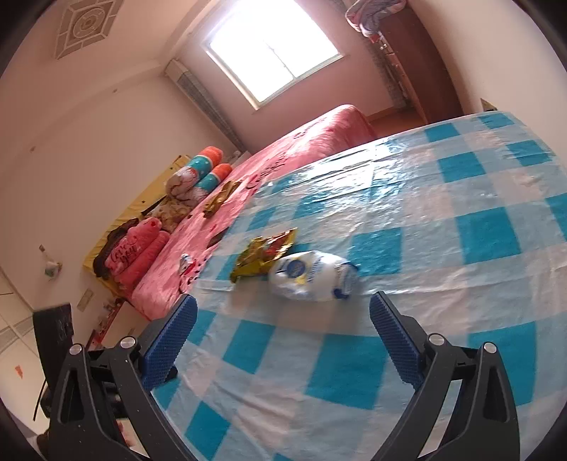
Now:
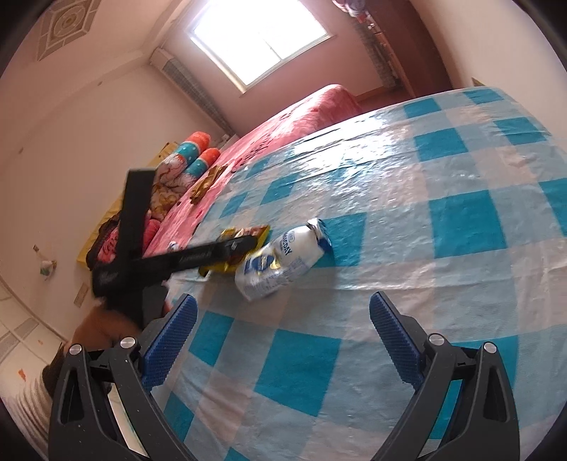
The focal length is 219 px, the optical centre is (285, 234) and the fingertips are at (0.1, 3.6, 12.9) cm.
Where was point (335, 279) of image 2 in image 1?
[379, 285]
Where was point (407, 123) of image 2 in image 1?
[430, 147]
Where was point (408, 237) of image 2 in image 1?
[441, 248]
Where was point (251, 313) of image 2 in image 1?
[295, 320]
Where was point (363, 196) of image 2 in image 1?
[397, 213]
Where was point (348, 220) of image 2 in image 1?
[386, 234]
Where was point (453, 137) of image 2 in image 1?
[472, 160]
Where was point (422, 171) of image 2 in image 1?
[447, 191]
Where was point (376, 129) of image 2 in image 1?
[401, 152]
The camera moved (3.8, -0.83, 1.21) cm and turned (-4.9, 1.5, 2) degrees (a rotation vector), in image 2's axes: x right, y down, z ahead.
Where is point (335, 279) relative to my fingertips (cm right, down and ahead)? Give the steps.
Match in image 1: (379, 285)
Lens distortion: too large to triangulate
Depth by eye: about 16.2 cm
Right of the camera = (x - centre x) * depth / focal length = (335 - 285) * 16.2 / 219 = 3.7 cm
Down from the camera = (y - centre y) * depth / focal length = (279 - 234) * 16.2 / 219 = 3.3 cm
Offset = (right, down, depth) - fingertips = (3.7, 3.3, 16.2) - (0.1, 3.6, 12.9) = (3.6, -0.3, 3.3) cm
Between the fingers? no
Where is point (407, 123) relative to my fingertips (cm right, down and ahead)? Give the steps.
Match in image 1: (430, 147)
Lens distortion: too large to triangulate
Depth by eye: about 23.1 cm
Right of the camera: about 16.2 cm
Down from the camera: about -14.8 cm
Offset = (right, down, depth) - fingertips = (16.2, -14.8, 23.1) - (0.1, 3.6, 12.9) = (16.1, -18.4, 10.2) cm
Between the fingers? no
